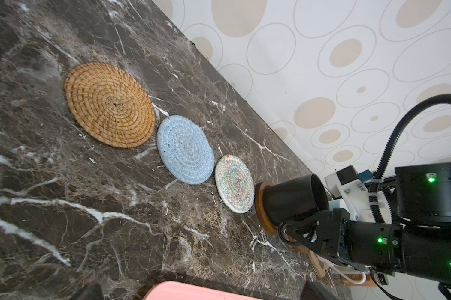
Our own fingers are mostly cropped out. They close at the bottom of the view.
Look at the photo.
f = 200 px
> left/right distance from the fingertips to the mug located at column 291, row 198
Right by 16.7 cm
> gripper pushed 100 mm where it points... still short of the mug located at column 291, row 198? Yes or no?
Yes
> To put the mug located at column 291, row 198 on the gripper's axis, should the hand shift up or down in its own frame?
Down
